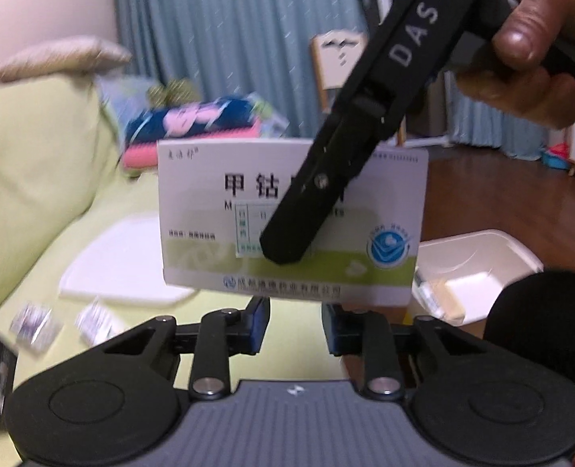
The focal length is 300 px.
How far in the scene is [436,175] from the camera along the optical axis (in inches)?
65.81

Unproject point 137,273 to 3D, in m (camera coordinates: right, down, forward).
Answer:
(-0.220, 0.059, 0.395)

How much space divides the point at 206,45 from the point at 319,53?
0.753m

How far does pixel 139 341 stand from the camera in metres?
0.083

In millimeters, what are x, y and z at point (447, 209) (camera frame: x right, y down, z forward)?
(771, -114, 1288)

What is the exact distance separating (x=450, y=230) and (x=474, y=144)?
136.2 cm

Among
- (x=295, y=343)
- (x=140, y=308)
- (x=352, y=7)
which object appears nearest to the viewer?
(x=295, y=343)

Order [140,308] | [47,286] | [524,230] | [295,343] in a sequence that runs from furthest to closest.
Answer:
[524,230], [47,286], [140,308], [295,343]

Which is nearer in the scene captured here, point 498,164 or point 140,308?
point 140,308

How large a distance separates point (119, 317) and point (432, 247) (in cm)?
60.8

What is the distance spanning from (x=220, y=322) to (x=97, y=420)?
6.1 cm

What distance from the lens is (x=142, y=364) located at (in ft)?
0.213

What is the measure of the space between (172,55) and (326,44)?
1039 millimetres

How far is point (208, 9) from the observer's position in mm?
1541

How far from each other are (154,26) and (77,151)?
4.652 ft

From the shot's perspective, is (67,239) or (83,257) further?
(67,239)

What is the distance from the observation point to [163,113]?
0.989 meters

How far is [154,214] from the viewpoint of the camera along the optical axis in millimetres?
570

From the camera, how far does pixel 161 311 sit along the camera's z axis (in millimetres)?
328

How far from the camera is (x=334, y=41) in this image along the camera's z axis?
1.648 meters

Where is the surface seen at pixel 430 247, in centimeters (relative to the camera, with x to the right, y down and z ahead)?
(31.7, 3.1, 60.6)

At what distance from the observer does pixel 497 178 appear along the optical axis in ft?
4.975

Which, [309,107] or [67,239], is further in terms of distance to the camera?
[309,107]
